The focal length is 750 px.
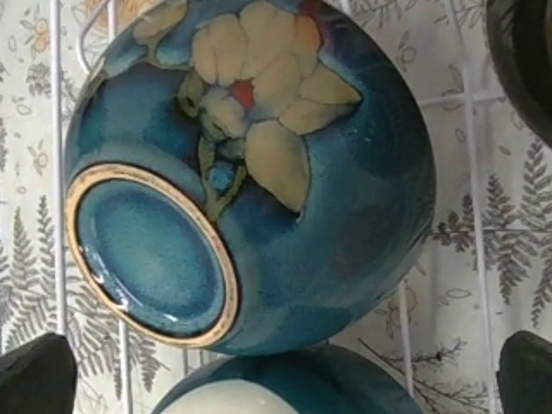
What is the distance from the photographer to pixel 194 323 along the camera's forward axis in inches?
8.46

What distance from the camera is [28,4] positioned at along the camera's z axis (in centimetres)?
41.3

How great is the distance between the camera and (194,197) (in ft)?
0.628

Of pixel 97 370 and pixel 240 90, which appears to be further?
pixel 97 370

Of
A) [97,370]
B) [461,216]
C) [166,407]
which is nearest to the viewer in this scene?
[166,407]

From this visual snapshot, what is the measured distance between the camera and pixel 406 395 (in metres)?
0.256

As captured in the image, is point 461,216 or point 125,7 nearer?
point 461,216

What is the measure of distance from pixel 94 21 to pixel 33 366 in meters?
0.276

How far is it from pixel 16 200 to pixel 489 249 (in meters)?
0.256

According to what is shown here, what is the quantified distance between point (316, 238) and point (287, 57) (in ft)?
0.159

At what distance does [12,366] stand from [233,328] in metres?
0.094

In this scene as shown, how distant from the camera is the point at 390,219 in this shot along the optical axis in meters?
0.214

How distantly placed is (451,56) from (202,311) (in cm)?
15.0

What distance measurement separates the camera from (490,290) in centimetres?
27.7

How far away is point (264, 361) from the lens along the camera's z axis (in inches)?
9.64

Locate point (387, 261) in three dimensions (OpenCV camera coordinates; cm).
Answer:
(3.3, 1.6, 22.2)

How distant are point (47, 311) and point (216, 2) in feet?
0.763

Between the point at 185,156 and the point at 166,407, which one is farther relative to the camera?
the point at 166,407

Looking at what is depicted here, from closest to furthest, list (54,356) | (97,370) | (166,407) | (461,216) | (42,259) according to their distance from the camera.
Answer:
(54,356)
(166,407)
(461,216)
(97,370)
(42,259)

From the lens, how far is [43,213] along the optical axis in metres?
0.395

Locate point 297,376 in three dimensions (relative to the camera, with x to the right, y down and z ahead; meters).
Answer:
(0.007, 0.055, 0.239)

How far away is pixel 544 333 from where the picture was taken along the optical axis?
26.6 cm

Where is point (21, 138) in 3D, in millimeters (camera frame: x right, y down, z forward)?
(-137, -36, 408)
